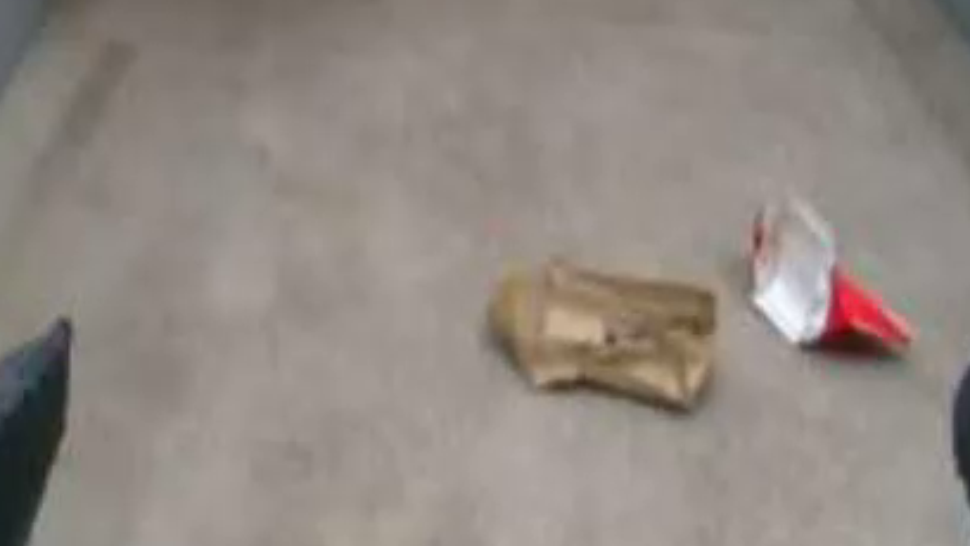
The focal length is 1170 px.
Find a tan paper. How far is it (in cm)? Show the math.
Location: (632, 335)
Edges: (492, 316), (712, 350)
Span in the image = sqrt((712 - 492)^2 + (350 - 316)^2) = 223 px
Actual span ≈ 17.8 cm
Distance = focal length * actual span / span in the image = 1170 * 17.8 / 223 = 93.4 cm
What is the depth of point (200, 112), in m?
1.256
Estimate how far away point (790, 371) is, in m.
0.968
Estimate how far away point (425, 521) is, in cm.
80.5
